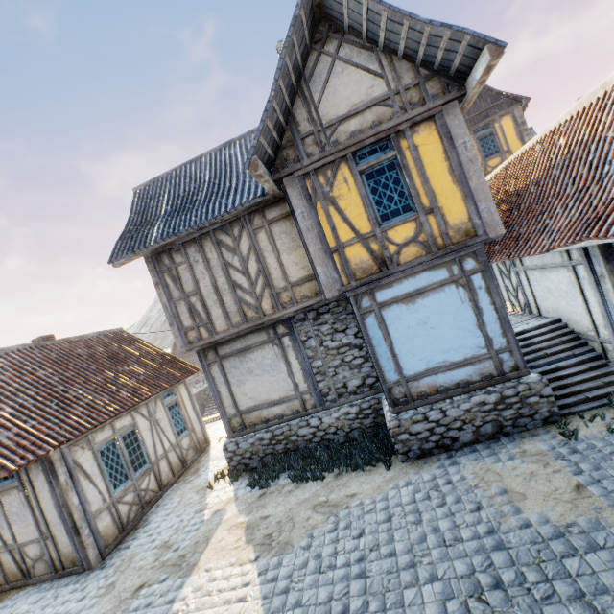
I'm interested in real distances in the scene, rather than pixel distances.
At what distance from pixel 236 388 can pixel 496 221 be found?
7.99m

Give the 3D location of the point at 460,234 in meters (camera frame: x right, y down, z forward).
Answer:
(3.33, -1.57, 6.65)

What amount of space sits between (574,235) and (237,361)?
8534 mm

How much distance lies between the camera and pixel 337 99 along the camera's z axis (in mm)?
6824

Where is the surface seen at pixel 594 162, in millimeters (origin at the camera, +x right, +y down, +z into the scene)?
(6003, -3017, 6414)

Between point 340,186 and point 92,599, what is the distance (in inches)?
396

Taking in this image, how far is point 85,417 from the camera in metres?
8.34

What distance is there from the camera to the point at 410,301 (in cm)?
683

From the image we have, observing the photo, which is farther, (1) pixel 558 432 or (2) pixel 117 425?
(2) pixel 117 425

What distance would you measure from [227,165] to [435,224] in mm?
6556

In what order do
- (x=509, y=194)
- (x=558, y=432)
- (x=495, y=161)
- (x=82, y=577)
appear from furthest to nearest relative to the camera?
(x=495, y=161) > (x=509, y=194) > (x=82, y=577) > (x=558, y=432)

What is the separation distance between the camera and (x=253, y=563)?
556 centimetres

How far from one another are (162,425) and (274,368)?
16.2ft

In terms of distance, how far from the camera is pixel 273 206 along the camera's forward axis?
26.7ft

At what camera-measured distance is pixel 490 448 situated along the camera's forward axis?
6250 mm

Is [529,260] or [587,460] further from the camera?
[529,260]

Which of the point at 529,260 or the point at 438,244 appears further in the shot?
the point at 529,260

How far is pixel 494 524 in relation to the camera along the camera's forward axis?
15.1 feet

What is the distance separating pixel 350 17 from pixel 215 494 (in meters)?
11.9

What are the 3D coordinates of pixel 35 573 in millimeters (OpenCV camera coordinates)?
(-6587, 6470, 7461)

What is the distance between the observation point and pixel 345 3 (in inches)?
235

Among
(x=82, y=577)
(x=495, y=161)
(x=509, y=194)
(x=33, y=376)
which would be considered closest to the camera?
(x=82, y=577)

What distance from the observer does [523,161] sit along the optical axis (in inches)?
384
